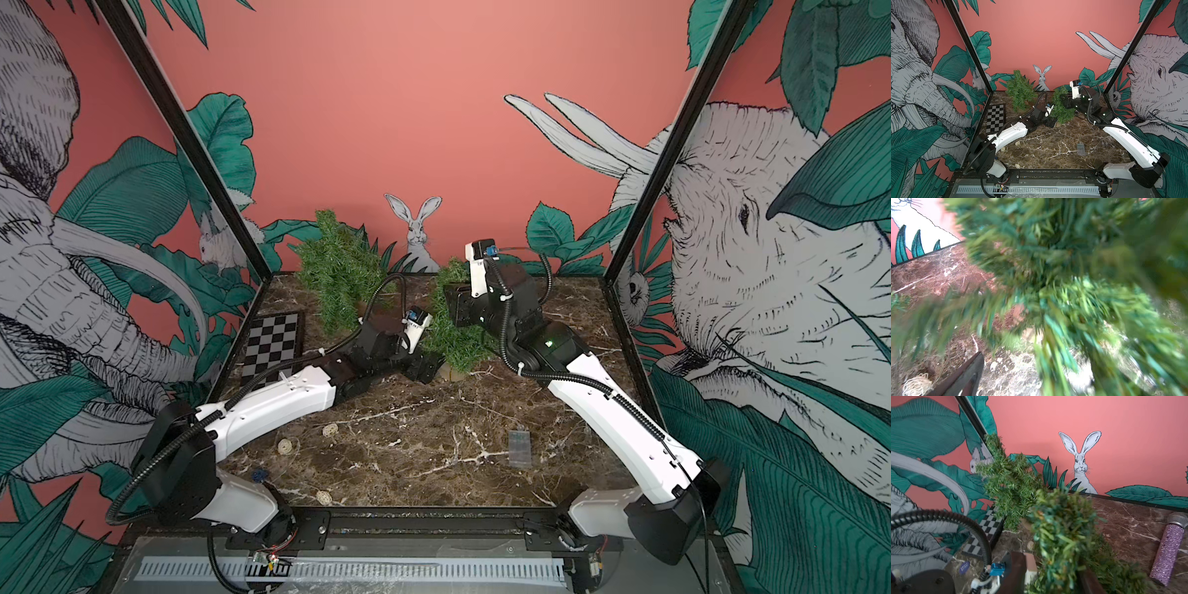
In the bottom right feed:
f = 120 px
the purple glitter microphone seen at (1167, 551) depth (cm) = 35
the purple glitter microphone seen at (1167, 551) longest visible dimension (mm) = 233
